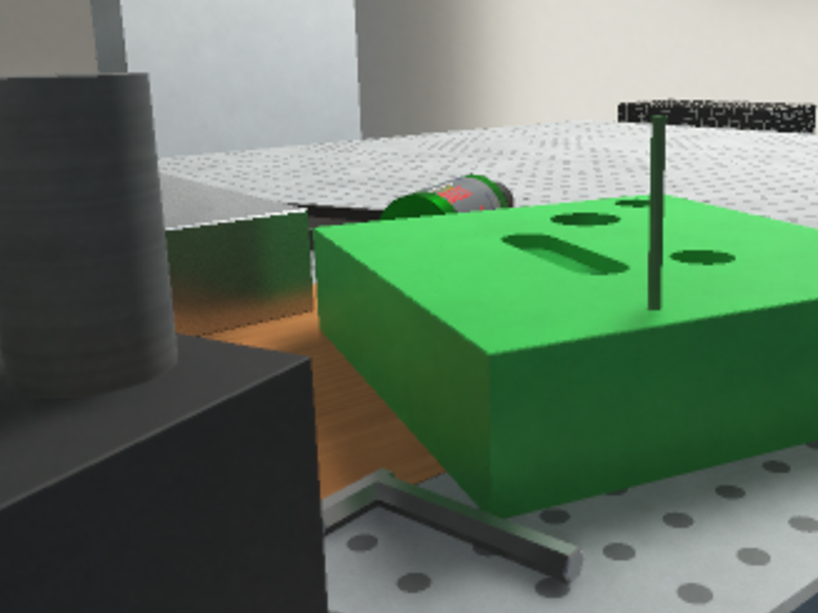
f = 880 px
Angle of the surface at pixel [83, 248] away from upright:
0 degrees
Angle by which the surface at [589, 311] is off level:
0 degrees
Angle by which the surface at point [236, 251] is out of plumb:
0 degrees
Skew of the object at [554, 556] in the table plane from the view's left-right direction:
43 degrees
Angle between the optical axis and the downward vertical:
74 degrees
